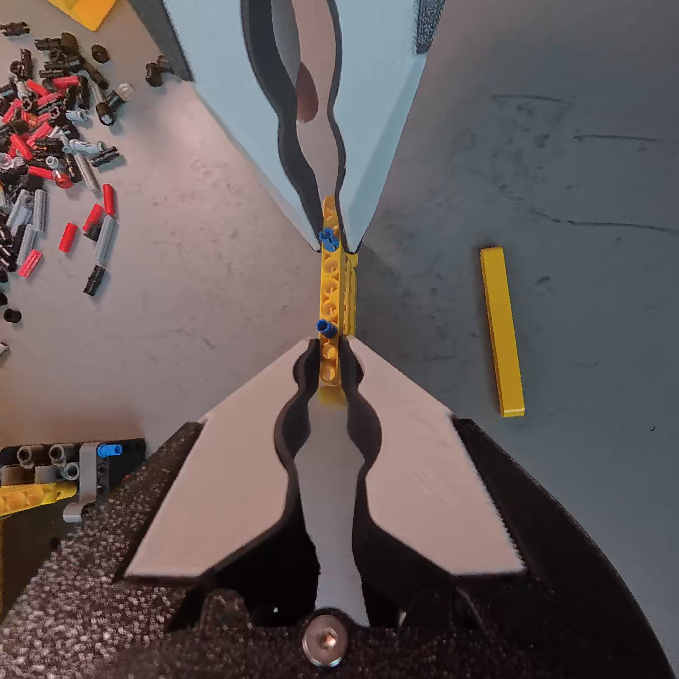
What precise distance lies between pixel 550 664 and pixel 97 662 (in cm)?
6.0

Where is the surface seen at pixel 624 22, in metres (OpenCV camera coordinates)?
(0.121, -0.131, 0.190)

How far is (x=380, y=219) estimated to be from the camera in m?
0.194

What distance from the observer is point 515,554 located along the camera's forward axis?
63 millimetres

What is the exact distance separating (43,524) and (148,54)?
247 millimetres

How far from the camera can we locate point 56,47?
0.811 ft

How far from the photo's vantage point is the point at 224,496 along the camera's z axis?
7.3 cm

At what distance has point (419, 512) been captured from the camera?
2.78 inches

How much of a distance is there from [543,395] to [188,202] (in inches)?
7.63

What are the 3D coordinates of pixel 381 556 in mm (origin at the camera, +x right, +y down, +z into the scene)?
(7, 40, 67)

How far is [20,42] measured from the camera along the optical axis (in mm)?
258

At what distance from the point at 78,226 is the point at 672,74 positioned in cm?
28.7

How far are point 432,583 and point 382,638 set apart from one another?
0.015 meters

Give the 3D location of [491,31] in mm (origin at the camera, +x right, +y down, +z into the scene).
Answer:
(69, -136, 201)

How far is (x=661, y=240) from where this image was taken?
0.169 metres

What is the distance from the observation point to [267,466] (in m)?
0.081

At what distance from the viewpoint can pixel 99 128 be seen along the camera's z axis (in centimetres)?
23.6
